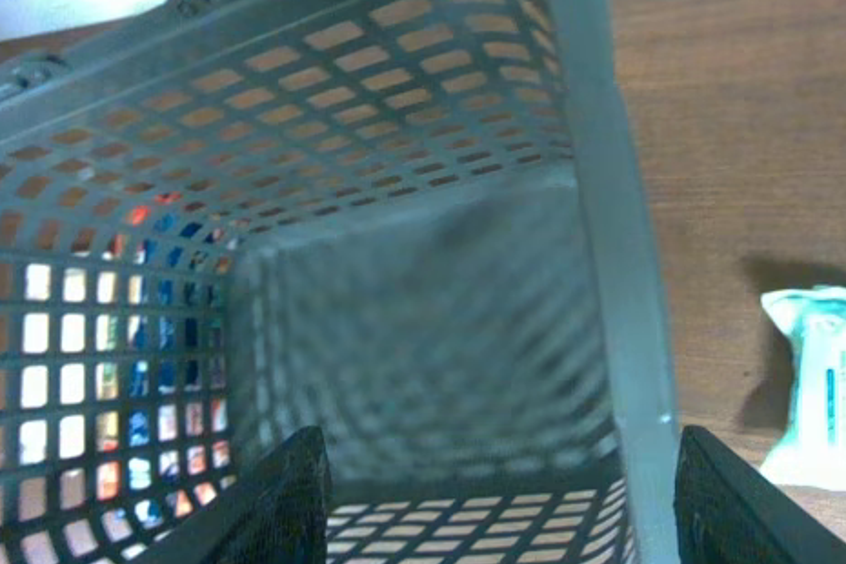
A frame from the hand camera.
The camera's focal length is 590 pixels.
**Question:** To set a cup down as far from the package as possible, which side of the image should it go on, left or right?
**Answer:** Left

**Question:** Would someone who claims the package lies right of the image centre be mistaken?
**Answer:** No

